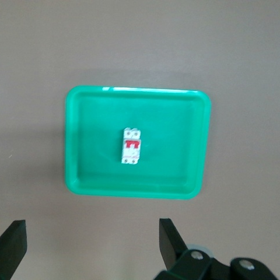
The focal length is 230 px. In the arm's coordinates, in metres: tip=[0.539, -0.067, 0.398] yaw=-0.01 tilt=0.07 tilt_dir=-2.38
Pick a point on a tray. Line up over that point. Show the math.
Tray: pixel (88, 181)
Where the gripper would land: (109, 138)
Offset right in the picture ≈ -0.055 m
Offset up in the picture ≈ -0.111 m
Picture right, in the arm's axes = (cos(yaw), sin(yaw)) = (cos(-0.01), sin(-0.01)) = (1.000, -0.010)
Picture up, in the arm's axes = (-sin(yaw), cos(yaw)) = (0.010, 1.000)
Move = offset right × picture right + offset up × picture up = -0.055 × (1.000, -0.010) + (-0.111) × (0.010, 1.000) = (-0.056, -0.110) m
New position = tip + move = (0.539, -0.067) + (-0.056, -0.110) = (0.483, -0.177) m
Distance to move = √((-0.056)² + (-0.110)²) = 0.123 m
Lined up before moving (within 0.02 m)? 0.123 ≥ 0.02, so no
